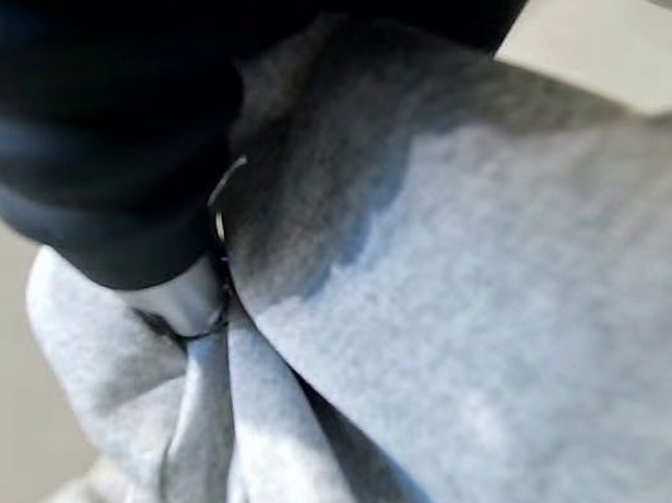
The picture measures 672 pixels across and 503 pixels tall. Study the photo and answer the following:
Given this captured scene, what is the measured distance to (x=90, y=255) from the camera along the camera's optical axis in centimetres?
7.2

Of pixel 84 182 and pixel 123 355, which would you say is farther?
pixel 123 355

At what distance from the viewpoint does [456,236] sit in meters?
0.067

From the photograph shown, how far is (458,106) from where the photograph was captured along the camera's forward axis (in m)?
0.068

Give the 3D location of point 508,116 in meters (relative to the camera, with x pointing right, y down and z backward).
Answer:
(0.027, -0.021, -0.065)

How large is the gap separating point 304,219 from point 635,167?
5.3cm

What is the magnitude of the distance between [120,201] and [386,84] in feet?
0.165

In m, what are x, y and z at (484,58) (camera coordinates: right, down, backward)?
(0.024, -0.031, -0.068)

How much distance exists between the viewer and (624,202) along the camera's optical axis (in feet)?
0.184

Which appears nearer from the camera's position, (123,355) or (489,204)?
(489,204)

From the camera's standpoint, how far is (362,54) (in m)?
0.076

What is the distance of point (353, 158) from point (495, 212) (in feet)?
0.090

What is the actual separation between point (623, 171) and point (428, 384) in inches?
1.66

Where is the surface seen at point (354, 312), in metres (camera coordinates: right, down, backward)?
(0.004, 0.012, -0.075)

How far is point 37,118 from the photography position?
49 millimetres

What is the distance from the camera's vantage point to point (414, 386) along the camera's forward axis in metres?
0.069

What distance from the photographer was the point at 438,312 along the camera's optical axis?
6.7 centimetres

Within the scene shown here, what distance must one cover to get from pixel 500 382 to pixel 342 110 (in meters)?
0.055

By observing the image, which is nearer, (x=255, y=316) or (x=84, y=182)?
(x=84, y=182)

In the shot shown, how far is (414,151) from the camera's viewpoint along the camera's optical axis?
71mm

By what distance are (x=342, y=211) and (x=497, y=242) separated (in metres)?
0.028
